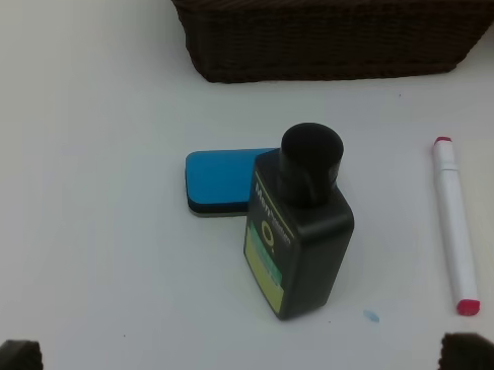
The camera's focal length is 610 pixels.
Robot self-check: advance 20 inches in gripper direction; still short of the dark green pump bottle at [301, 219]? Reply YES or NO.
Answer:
NO
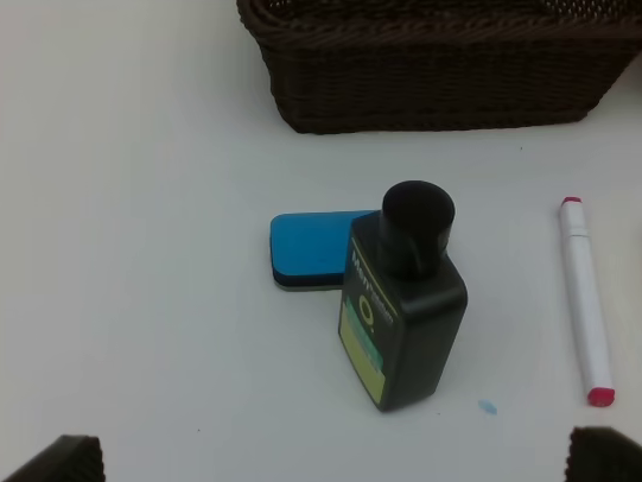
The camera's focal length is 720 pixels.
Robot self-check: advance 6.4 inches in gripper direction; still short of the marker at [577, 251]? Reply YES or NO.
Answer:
YES
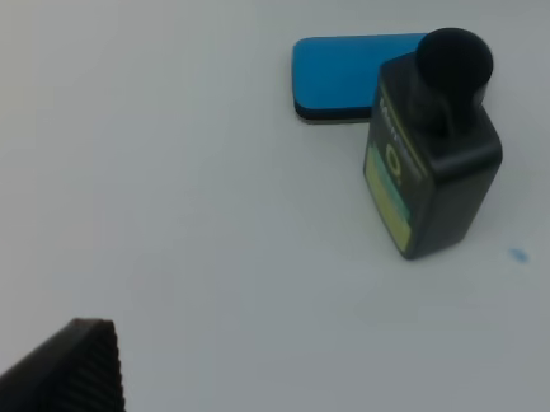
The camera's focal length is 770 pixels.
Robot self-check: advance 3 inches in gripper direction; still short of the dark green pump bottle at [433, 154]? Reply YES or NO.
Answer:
YES
